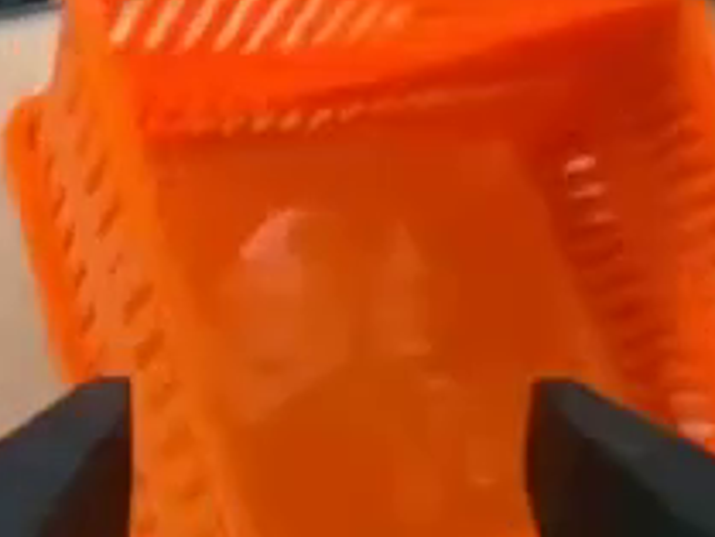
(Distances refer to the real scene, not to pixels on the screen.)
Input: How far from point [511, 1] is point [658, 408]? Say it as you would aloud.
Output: Eleven centimetres
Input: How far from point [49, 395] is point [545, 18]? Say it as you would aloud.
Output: Fifteen centimetres
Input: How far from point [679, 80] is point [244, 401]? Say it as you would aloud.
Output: Fourteen centimetres
